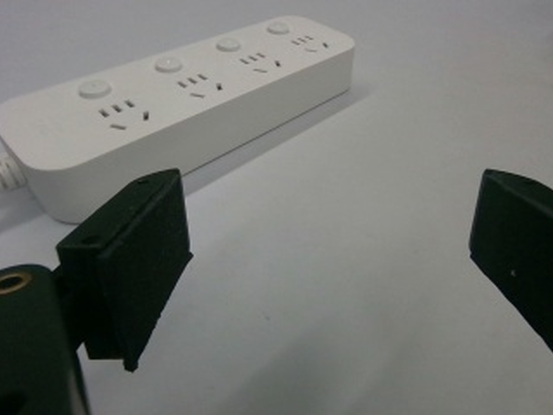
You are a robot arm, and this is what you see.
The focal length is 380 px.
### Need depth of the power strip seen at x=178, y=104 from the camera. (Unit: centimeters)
18.6 cm

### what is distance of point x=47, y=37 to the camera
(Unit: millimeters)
314 mm

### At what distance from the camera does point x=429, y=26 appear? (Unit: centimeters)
36.5 cm

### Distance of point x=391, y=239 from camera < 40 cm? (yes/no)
Yes

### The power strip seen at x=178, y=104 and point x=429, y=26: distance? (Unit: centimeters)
29.9 cm

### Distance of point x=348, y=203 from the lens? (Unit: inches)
7.2 in

